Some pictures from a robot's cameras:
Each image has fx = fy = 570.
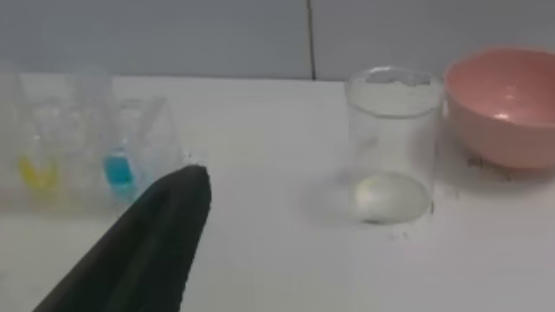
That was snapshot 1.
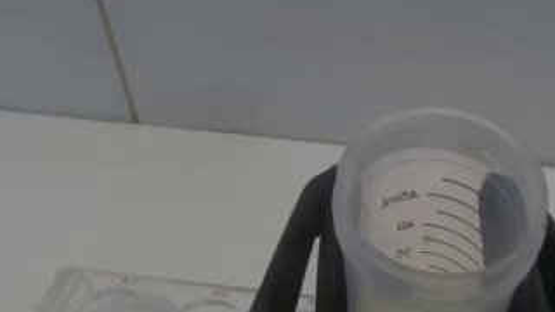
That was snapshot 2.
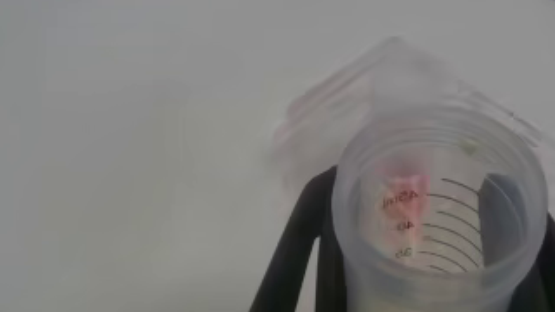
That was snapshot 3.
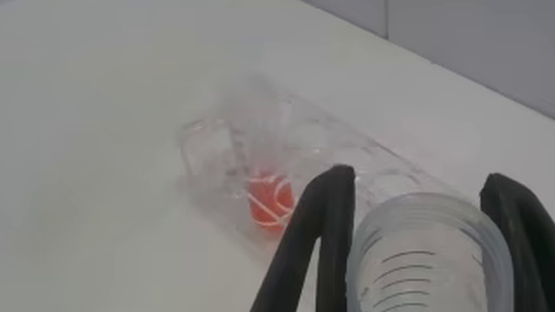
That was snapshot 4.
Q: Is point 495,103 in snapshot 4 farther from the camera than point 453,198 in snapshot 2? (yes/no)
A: Yes.
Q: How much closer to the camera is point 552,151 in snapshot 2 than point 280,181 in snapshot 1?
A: 16.9cm.
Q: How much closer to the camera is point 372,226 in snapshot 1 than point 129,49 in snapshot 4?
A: 18.2cm.
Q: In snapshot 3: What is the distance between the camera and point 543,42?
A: About 40.8cm.
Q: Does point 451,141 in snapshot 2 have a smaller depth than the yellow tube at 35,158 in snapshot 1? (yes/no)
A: Yes.
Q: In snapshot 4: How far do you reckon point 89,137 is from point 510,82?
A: About 36.8cm.
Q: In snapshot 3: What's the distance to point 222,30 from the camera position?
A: About 48.6cm.
